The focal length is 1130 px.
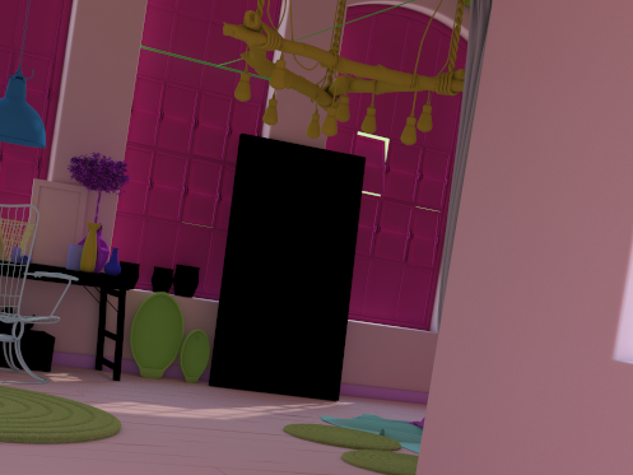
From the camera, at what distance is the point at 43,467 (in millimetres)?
5243

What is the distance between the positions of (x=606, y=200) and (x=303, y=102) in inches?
231

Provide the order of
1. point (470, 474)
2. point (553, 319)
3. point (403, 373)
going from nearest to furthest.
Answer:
point (553, 319) → point (470, 474) → point (403, 373)

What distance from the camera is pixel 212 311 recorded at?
32.9 ft

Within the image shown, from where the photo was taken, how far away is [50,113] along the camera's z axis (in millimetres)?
9649

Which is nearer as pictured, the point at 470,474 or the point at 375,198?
the point at 470,474

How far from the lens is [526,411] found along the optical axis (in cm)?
498

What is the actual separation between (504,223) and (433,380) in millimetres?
931

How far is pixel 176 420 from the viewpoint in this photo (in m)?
7.33

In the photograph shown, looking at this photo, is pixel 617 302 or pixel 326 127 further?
pixel 326 127

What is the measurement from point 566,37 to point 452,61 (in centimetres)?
224

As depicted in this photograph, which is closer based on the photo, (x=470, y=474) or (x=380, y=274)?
(x=470, y=474)

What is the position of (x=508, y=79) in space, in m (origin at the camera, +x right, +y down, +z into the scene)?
(0.95, -0.77, 5.59)

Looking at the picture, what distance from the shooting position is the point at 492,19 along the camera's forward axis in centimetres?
582

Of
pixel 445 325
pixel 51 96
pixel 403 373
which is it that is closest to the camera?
pixel 445 325

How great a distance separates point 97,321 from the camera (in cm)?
964

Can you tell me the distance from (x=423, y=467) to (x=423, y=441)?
0.14 meters

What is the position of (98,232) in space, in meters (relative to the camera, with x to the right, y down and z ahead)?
(-1.73, -0.03, 9.27)

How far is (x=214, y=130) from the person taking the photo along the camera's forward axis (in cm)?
1023

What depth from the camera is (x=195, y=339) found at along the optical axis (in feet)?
32.2

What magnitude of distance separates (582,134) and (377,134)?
19.6 ft

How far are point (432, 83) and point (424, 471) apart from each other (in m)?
2.75

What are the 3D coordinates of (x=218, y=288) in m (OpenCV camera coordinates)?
(-0.88, 0.46, 10.29)
